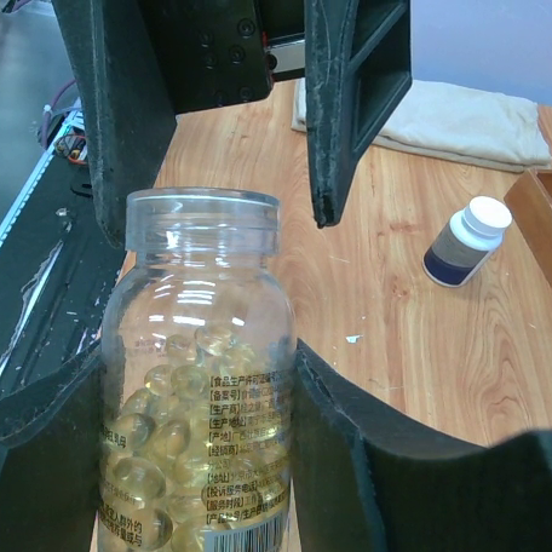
[INFO] the round cap located at 168,218 grasp width: 1.4 centimetres
[INFO] breadth of the white cap located at 486,214: 3.8 centimetres
[INFO] the round cap located at 168,218 length: 3.5 centimetres
[INFO] nearer item, the white cap located at 486,214 vs the bottle located at 197,344: the bottle
[INFO] 3D dist the white cap located at 486,214 to the bottle located at 197,344: 40.8 centimetres
